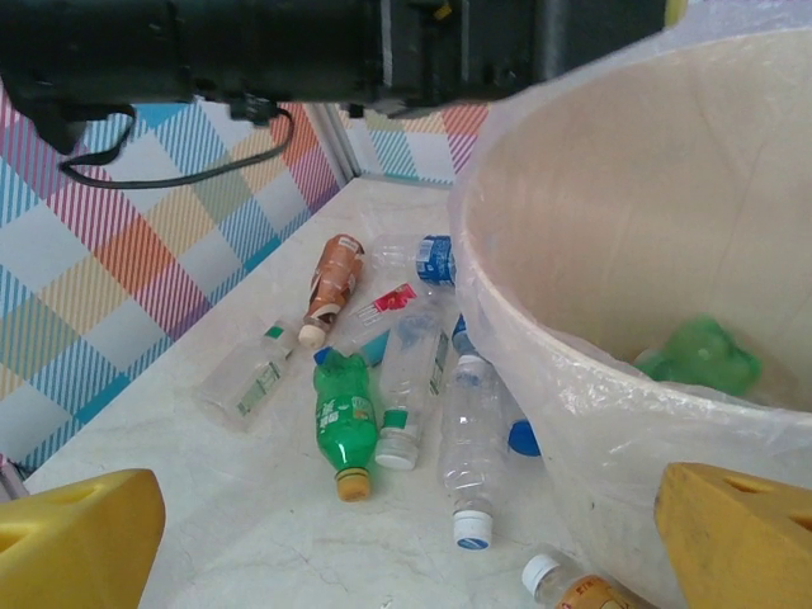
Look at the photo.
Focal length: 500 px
Prompt: If a tool must reach the green bottle at 345,412 from the side not facing the pale plastic bottle at 475,425, is that right or left, from the camera's view?
Response: left

Prompt: If the arm is centered on the green bottle at 345,412 and needs to be centered on the pale plastic bottle at 475,425, does it move left or right in the camera view?
Response: right

